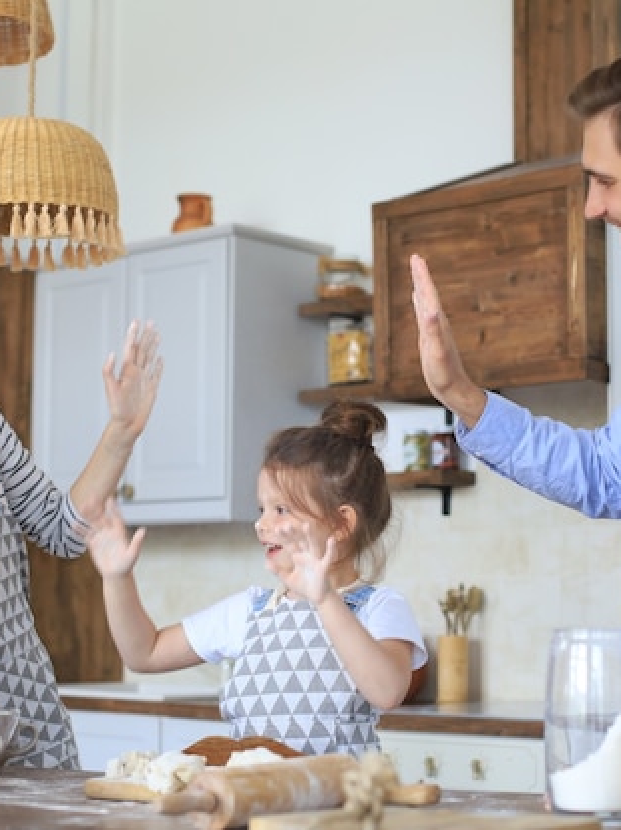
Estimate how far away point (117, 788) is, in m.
1.863
